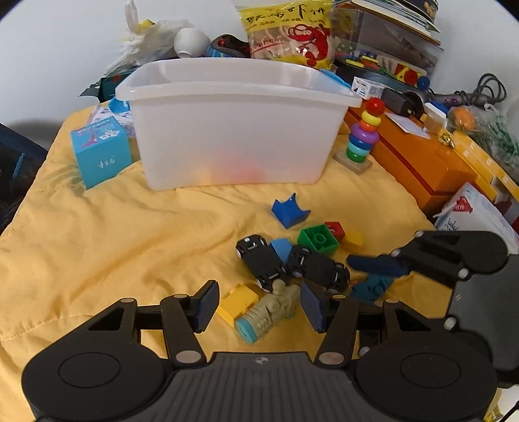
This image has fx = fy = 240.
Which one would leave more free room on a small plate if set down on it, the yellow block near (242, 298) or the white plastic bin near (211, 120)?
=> The yellow block
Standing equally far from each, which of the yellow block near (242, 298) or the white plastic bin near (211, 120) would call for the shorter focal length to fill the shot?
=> The white plastic bin
